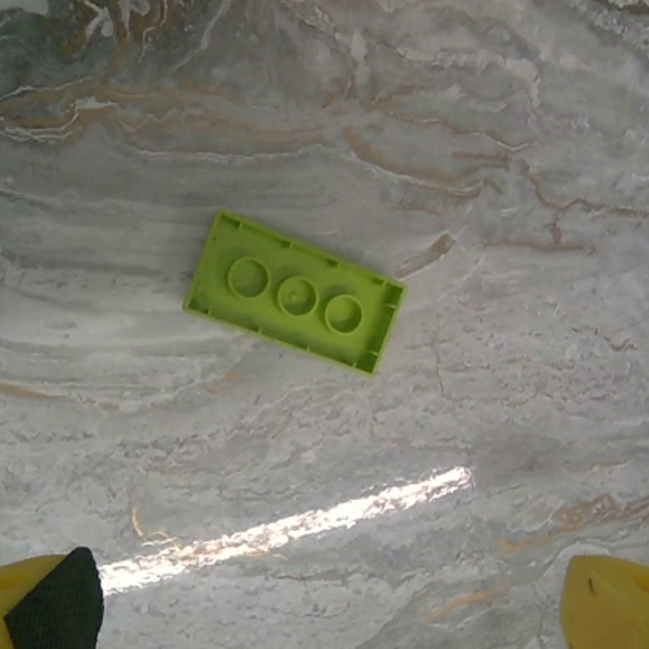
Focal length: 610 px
From the wrist cam's point of view, where is the green lego relative to the gripper's aim, horizontally and vertically? A rough figure will do. Reply in plain English.
Aiming the tool tip at the green lego without moving forward requires 19 mm left and 12 mm up.
gripper pushed 270 mm where it points... still short of the green lego? (Y/N)
N
